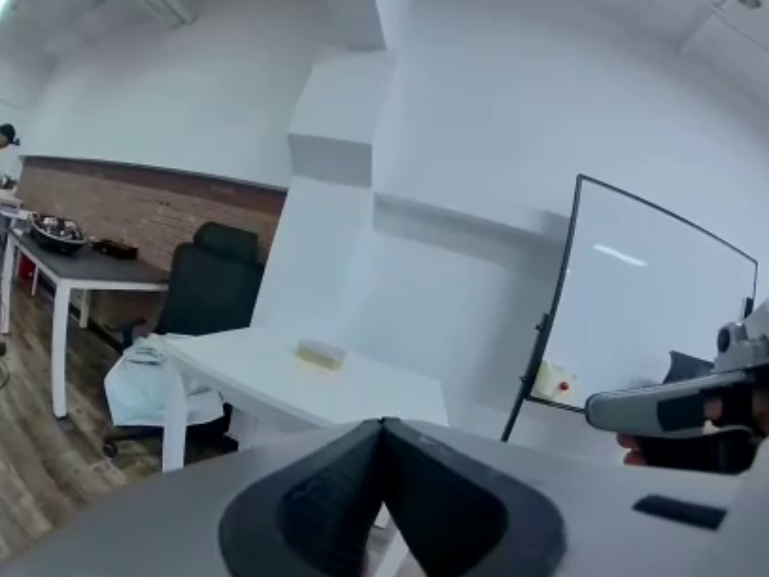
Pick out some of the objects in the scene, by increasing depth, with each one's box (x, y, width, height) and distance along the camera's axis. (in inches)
- white plastic bag: [104, 335, 119, 93], 33.2 in
- black office chair: [102, 223, 163, 235], 51.8 in

